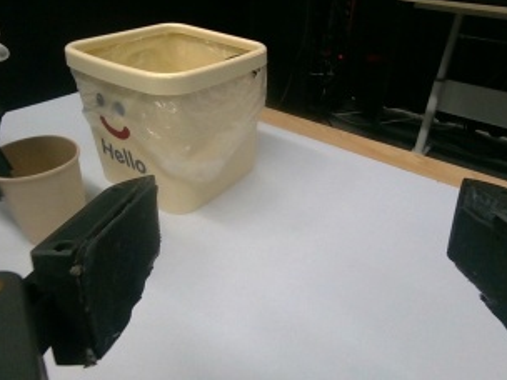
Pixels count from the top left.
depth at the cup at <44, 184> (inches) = 11.3
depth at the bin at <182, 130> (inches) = 12.6
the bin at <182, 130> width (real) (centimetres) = 18.0
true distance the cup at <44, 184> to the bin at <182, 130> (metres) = 0.118
